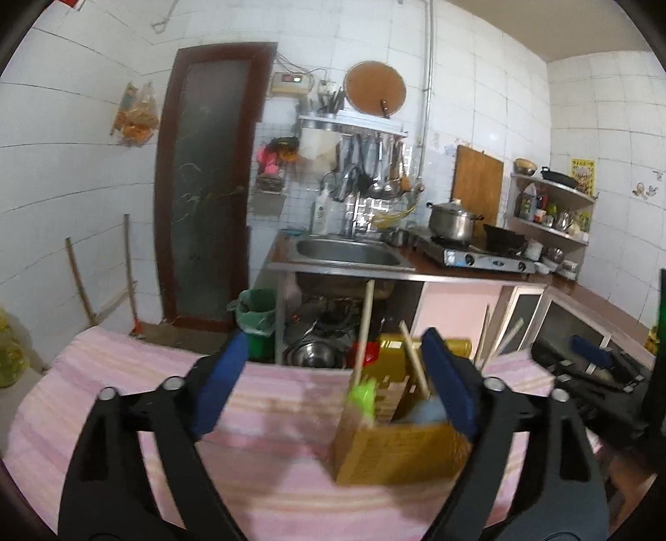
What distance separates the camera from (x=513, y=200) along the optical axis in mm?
1539

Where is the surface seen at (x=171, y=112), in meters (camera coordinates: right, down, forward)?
(-0.966, -0.912, 1.109)

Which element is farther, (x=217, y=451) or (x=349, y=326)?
(x=349, y=326)

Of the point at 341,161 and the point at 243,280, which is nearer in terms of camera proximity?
the point at 341,161

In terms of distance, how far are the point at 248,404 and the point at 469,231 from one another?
3.924 ft

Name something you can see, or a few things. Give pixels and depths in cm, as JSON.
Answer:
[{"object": "yellow utensil holder", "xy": [398, 449], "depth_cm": 17.9}, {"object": "green utensil", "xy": [362, 395], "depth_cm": 16.3}, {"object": "pale blue spoon", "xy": [424, 412], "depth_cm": 20.4}, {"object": "pink striped cloth", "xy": [124, 375], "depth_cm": 27.0}]

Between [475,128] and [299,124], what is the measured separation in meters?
1.158

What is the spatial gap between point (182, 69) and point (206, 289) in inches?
56.53

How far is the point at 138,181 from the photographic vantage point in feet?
3.942

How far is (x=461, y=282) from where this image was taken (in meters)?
1.070

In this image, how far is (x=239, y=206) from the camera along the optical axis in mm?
1363

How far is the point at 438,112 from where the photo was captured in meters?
1.302

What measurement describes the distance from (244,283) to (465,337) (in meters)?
1.316

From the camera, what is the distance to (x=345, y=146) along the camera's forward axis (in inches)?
49.98

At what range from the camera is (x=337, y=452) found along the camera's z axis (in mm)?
232

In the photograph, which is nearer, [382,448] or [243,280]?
[382,448]

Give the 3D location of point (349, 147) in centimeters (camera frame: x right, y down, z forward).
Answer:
(8.8, -63.0, 127.7)

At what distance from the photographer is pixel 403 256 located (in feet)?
3.946
